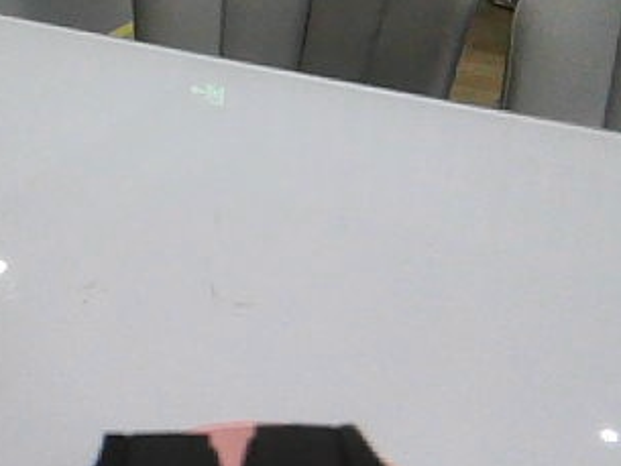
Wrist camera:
### Please determine how far apart the point at (286, 171) and the point at (505, 163) are. I need it in centimeters. Reply in plain English.
Measured in 3D, the distance from the point at (286, 171) to the point at (505, 163) is 16.6 centimeters.

### how much further is the point at (552, 33) than the point at (286, 171) from the cam
I need it in centimeters. Reply in plain English.
Depth-wise, the point at (552, 33) exceeds the point at (286, 171) by 39.1 centimeters.

### From this vantage point, how far off is the point at (212, 361)? I need it in centimeters. Reply in plain English.
The camera depth at the point at (212, 361) is 52.1 centimeters.

### Where along the depth axis is the point at (505, 163), counting from the camera? I need it in centimeters. Reply in plain English.
The picture puts the point at (505, 163) at a depth of 76.1 centimeters.

### Less than 30 centimeters between the lens and the point at (581, 399)? Write 1 for yes and 0 for no.
0

### Between the point at (552, 33) and the point at (212, 361), what's the distance? I need it in centimeters. Reply in plain English.
In the real scene, the point at (552, 33) and the point at (212, 361) are separated by 73.2 centimeters, point to point.

### Which is closer to where the photo was taken from, the point at (538, 135) or the point at (314, 371)? Reply in plain English.
Checking the point at (538, 135) against the point at (314, 371), the one with less depth is the point at (314, 371).

